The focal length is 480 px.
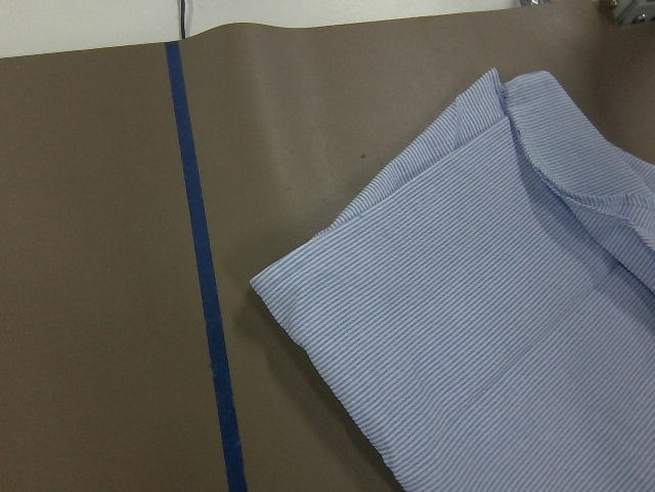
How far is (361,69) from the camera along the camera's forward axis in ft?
1.17

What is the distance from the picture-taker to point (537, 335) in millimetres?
306

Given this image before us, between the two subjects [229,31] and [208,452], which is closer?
[208,452]

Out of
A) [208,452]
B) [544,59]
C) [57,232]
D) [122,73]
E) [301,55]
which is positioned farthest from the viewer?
[544,59]

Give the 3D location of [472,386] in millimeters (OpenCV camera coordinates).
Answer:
(88, 84, 290)

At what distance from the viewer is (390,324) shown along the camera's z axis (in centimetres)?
28.9

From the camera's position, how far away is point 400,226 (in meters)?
0.31

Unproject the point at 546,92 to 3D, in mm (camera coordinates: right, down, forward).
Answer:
(166, -119, 363)

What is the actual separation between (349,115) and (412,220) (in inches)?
3.68

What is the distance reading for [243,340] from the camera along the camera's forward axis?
286 millimetres

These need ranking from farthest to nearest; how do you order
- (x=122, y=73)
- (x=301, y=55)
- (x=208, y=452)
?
(x=301, y=55) > (x=122, y=73) > (x=208, y=452)

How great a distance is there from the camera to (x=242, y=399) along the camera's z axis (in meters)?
0.28

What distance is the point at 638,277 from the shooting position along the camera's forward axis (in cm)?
33.0

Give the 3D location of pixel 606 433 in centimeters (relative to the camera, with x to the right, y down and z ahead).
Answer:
(17.2, 11.4, 29.3)

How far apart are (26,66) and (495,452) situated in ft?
1.30

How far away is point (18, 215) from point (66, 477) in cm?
15.6

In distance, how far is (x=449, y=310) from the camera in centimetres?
30.3

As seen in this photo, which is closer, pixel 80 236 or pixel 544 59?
pixel 80 236

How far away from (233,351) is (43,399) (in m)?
0.11

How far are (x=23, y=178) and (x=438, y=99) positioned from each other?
29.0 cm

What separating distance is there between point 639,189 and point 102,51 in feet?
1.31

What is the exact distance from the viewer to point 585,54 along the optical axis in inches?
15.29
